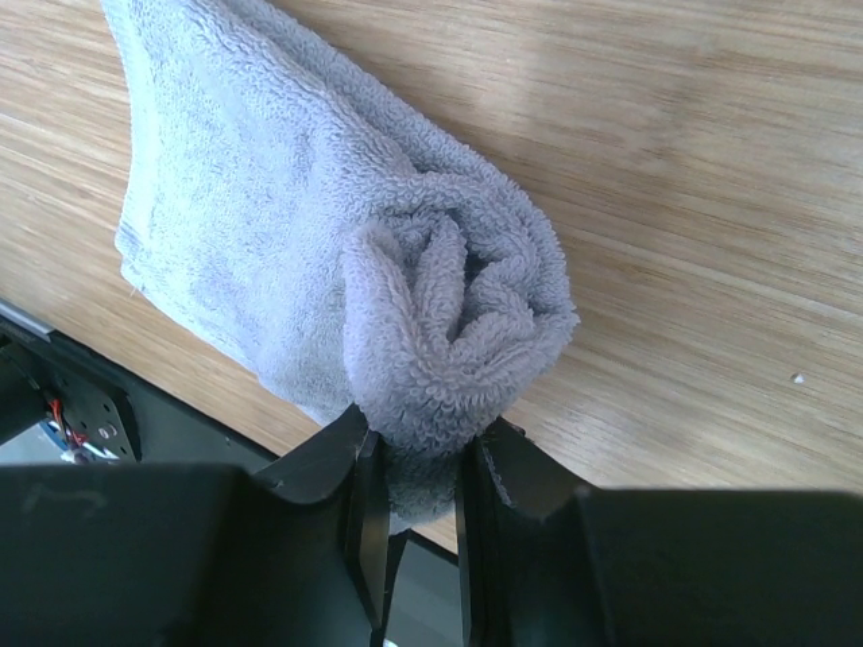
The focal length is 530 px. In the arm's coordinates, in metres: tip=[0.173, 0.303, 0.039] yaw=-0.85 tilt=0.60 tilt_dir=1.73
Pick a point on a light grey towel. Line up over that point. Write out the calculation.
Light grey towel: pixel (405, 270)
Where the gripper would land: (467, 339)
Gap right in the image ≈ -0.002 m
Gap up in the image ≈ 0.039 m
Image right, in the arm's axes = (cos(yaw), sin(yaw)) = (cos(-0.85), sin(-0.85)) = (0.660, -0.751)
Image up, in the arm's axes = (-sin(yaw), cos(yaw)) = (0.751, 0.660)
Move = gap right × image right + gap up × image up = -0.002 × (0.660, -0.751) + 0.039 × (0.751, 0.660) = (0.028, 0.027) m
New position = tip + move = (0.173, 0.303) + (0.028, 0.027) = (0.201, 0.330) m
Length of the move = √(0.028² + 0.027²) = 0.039 m
Lined up already (within 0.02 m)? 0.039 ≥ 0.02, so no
